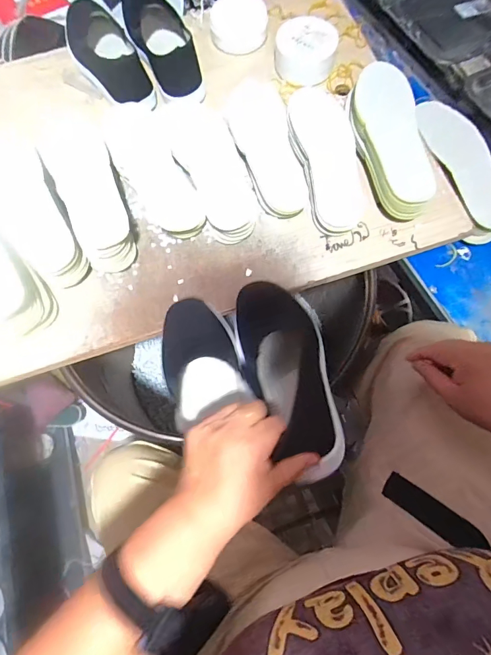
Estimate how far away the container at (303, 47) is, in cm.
67.4
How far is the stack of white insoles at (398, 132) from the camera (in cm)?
61.6
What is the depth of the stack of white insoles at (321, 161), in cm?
62.7
